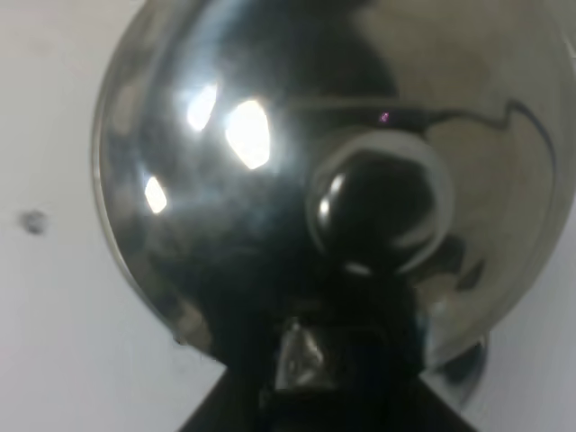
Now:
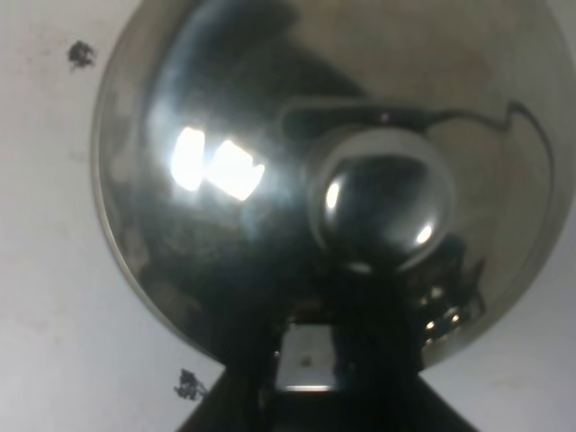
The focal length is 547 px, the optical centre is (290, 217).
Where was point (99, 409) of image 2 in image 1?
out of view
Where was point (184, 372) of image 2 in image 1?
out of view
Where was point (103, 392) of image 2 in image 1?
out of view
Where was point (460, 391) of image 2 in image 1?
out of view
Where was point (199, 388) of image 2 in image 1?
out of view
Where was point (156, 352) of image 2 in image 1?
out of view
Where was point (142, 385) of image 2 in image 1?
out of view
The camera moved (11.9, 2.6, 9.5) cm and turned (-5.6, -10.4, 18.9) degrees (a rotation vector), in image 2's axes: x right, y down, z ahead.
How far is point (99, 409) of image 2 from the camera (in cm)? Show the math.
Match in image 1: out of view, so can't triangulate
Depth by eye ~ 17.1 cm
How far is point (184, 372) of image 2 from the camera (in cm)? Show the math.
Match in image 1: out of view, so can't triangulate
Depth by eye ~ 17.4 cm
